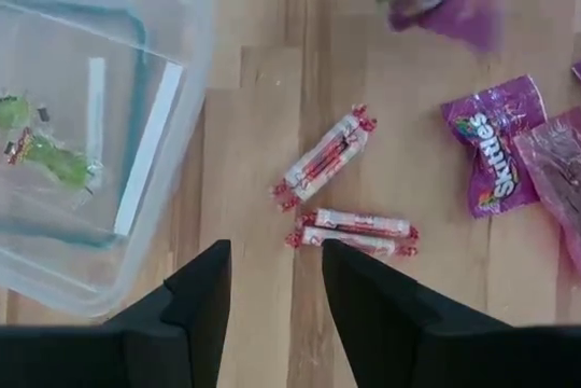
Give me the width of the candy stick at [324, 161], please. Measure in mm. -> approx. 22 millimeters
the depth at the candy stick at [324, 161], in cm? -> approx. 23.9 centimeters
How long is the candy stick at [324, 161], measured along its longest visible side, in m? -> approx. 0.087 meters
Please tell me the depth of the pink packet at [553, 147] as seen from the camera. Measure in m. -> approx. 0.227 meters
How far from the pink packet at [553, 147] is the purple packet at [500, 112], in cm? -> approx. 4.0 centimeters
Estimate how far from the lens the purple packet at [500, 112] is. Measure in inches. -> approx. 9.1 inches
